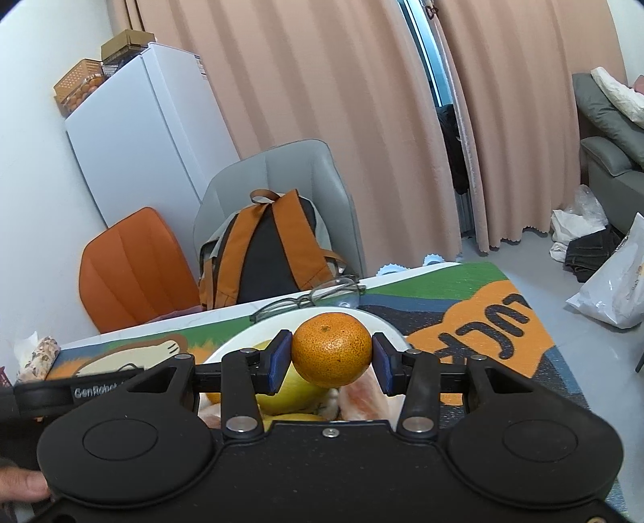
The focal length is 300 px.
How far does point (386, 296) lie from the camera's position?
33.3 centimetres

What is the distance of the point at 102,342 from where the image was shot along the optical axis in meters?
0.466

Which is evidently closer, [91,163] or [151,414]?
[151,414]

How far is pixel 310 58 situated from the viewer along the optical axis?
3.562 feet

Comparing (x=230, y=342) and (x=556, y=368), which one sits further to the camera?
(x=230, y=342)

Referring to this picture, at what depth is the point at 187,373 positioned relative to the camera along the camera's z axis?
0.262ft

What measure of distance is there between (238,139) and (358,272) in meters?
1.019

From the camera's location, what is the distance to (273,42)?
3.444ft

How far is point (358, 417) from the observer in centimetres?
16.1

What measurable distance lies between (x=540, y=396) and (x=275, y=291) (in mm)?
555

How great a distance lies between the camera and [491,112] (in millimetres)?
1126

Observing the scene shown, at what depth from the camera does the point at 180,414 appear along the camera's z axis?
0.055 m

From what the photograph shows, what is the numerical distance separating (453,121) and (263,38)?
98.8 centimetres

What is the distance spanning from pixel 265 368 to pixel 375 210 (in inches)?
54.51

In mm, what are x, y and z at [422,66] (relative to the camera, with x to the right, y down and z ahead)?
(409, -893, 1091)

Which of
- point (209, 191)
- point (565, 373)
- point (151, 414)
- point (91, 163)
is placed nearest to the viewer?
point (151, 414)

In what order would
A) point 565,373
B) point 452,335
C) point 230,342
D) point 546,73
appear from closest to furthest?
point 565,373 → point 452,335 → point 230,342 → point 546,73

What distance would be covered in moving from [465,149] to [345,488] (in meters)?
1.486

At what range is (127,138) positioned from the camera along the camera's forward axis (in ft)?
2.726

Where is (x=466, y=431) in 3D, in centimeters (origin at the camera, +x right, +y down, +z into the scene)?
(2.8, 3.5, 5.1)

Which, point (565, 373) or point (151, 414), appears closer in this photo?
point (151, 414)

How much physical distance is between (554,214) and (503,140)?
55.9 cm

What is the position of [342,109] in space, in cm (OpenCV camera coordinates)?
(5.0, -69.4, 120.8)
